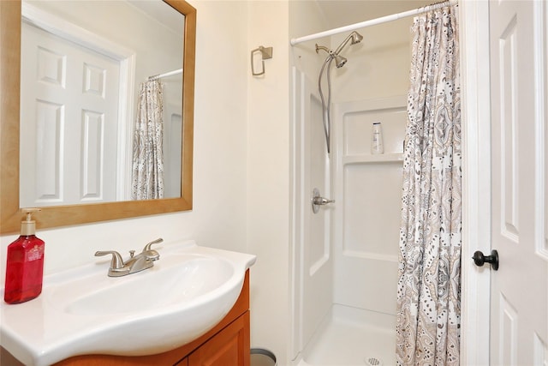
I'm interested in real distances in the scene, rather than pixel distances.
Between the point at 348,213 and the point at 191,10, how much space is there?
70.4 inches

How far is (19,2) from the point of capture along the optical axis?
2.14 feet

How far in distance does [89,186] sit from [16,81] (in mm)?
320

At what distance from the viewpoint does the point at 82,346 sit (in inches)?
17.8

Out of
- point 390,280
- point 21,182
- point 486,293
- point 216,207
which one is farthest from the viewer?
point 390,280

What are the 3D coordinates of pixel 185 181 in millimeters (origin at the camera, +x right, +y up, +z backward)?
(-383, 7, -1104)

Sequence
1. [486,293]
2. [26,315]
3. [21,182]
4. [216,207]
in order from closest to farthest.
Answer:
[26,315], [21,182], [486,293], [216,207]

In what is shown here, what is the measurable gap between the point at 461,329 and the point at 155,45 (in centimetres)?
166

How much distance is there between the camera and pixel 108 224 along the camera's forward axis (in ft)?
2.74

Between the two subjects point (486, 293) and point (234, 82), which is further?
point (234, 82)

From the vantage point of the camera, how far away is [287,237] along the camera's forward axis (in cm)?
142

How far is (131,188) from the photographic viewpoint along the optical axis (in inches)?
36.1

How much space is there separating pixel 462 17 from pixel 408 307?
1252mm

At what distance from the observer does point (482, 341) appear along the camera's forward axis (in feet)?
3.09

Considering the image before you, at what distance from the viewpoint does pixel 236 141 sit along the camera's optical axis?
1.44m

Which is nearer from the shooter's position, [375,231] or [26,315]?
[26,315]

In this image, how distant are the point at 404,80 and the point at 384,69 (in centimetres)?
18

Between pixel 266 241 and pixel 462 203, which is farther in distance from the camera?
pixel 266 241

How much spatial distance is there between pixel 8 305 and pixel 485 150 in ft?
4.80

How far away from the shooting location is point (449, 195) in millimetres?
1109

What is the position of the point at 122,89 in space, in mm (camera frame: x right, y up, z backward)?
(-533, 327, -894)

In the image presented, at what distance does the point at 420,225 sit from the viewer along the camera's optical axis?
1.17 m

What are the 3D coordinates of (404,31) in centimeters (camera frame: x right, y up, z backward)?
(104, 120, -202)
